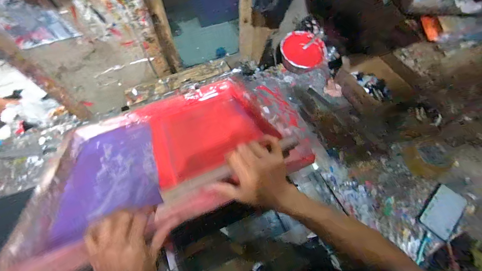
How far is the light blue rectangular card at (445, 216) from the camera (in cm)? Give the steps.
Endpoints: (457, 193), (432, 233)
Physical size ≈ 13.1 cm
Apparent size = √((457 − 432)² + (233 − 193)²) = 47 px
Focal length ≈ 200 px
Distance = focal length × physical size / apparent size = 200 × 13.1 / 47 = 55.7 cm
